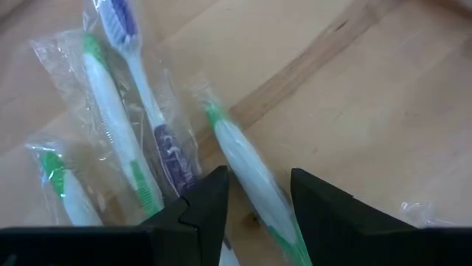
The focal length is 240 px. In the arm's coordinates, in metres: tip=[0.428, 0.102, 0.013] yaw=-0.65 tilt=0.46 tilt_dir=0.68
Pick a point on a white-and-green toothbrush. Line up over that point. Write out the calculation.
White-and-green toothbrush: pixel (243, 159)
Where the gripper would land: (260, 177)
Error right in the image ≈ -0.009 m
Error up in the image ≈ 0.008 m
Image right, in the arm's axes = (cos(yaw), sin(yaw)) = (cos(-0.65), sin(-0.65)) = (0.796, -0.605)
Image up, in the arm's axes = (-sin(yaw), cos(yaw)) = (0.605, 0.796)
Move = error right · image right + error up · image up = -0.009 · (0.796, -0.605) + 0.008 · (0.605, 0.796) = (-0.002, 0.012) m
New position = tip + move = (0.428, 0.102) + (-0.002, 0.012) = (0.426, 0.114) m
Length of the move = √((-0.002)² + 0.012²) = 0.012 m
Lined up to begin with (within 0.02 m)? 0.012 < 0.02, so yes
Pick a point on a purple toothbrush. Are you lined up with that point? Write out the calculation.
Purple toothbrush: pixel (147, 89)
Where the gripper would land: (260, 177)
Error right in the image ≈ -0.050 m
Error up in the image ≈ 0.037 m
Image right, in the arm's axes = (cos(yaw), sin(yaw)) = (cos(-0.65), sin(-0.65)) = (0.796, -0.605)
Image up, in the arm's axes = (-sin(yaw), cos(yaw)) = (0.605, 0.796)
Move = error right · image right + error up · image up = -0.050 · (0.796, -0.605) + 0.037 · (0.605, 0.796) = (-0.017, 0.060) m
New position = tip + move = (0.428, 0.102) + (-0.017, 0.060) = (0.411, 0.162) m
Length of the move = √((-0.017)² + 0.060²) = 0.062 m
Lined up (within 0.02 m)? 0.062 ≥ 0.02, so no
